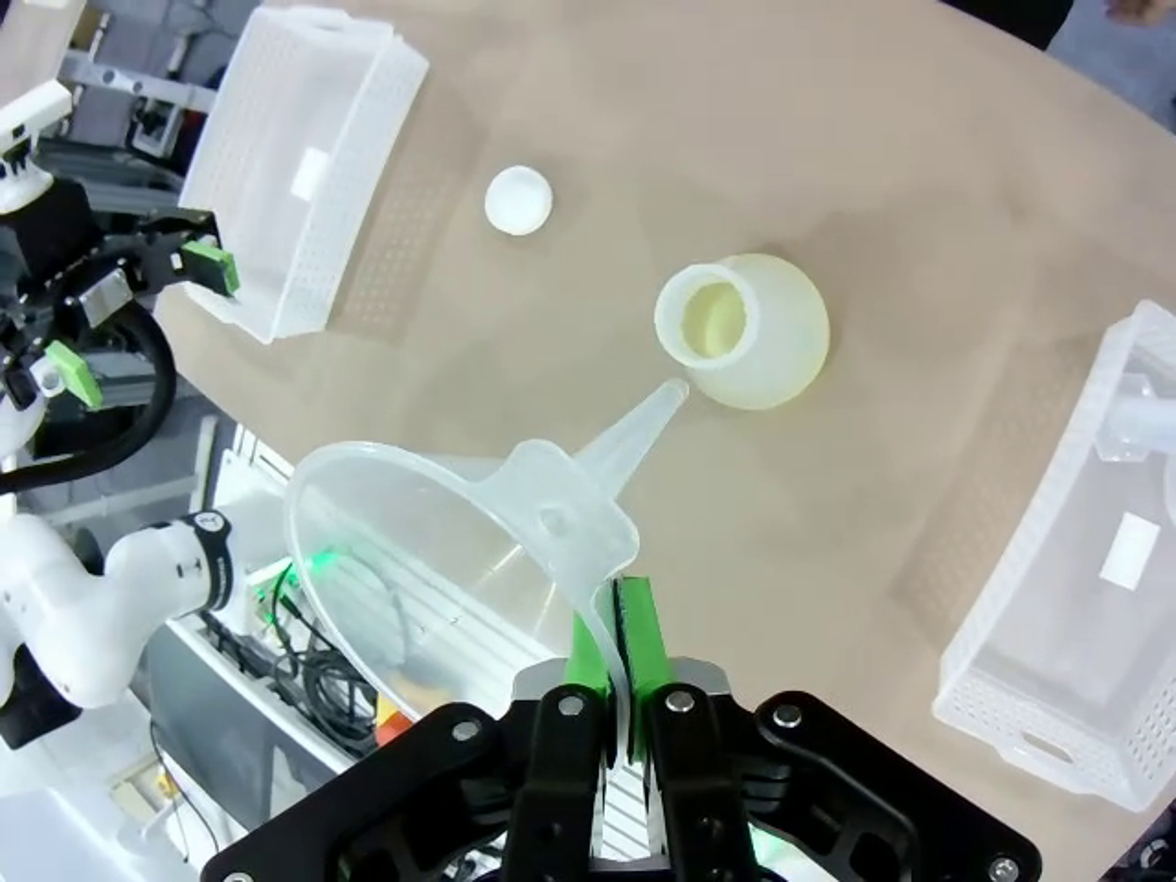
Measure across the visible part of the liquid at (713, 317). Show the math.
Actual span ≈ 3.4 cm
Endpoints: (713, 283), (713, 357)
Span in pixels = 357 − 283 = 74 px
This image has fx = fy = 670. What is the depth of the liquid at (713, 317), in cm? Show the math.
Distance from the camera = focal length × actual span ÷ span in pixels = 670 × 3.4 ÷ 74 = 30.8 cm
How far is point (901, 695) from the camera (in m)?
0.43
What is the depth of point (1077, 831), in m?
0.38
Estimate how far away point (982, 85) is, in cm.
36.1
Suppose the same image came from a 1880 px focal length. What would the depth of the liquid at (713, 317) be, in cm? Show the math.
Distance from the camera = focal length × actual span ÷ span in pixels = 1880 × 3.4 ÷ 74 = 86.4 cm
